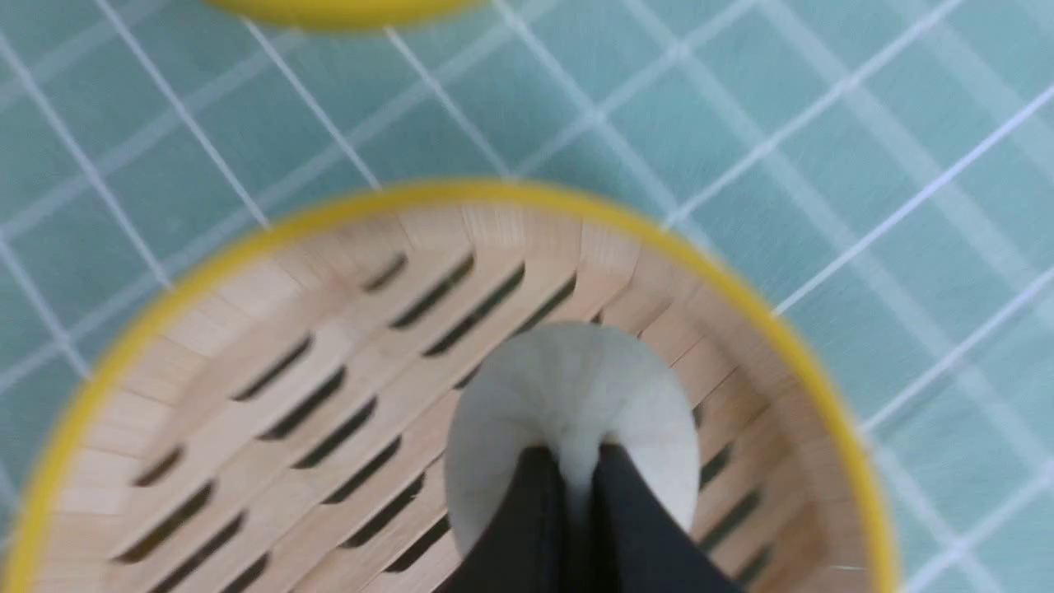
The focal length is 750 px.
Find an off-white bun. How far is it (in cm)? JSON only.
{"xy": [572, 389], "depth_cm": 11.9}
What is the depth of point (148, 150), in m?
0.287
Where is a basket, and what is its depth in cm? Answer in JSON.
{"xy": [240, 476], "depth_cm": 23.1}
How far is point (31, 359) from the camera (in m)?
0.267
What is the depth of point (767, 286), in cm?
27.1
